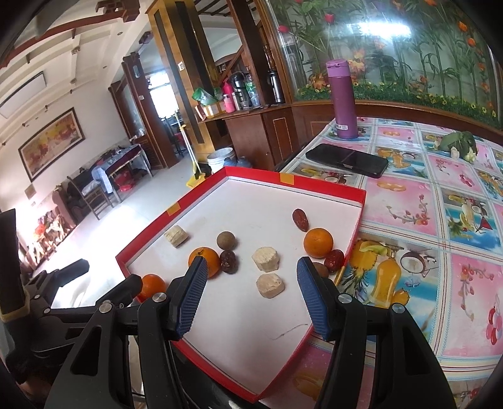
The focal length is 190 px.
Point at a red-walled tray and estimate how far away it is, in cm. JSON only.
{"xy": [333, 187], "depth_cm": 25.1}
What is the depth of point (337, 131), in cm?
47.1
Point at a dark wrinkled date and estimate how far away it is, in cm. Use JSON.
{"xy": [228, 262], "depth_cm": 20.0}
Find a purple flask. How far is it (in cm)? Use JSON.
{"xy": [343, 101], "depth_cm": 39.8}
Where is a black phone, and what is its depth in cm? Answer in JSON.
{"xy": [346, 160], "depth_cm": 33.3}
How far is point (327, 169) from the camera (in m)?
0.35
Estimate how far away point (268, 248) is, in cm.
20.2
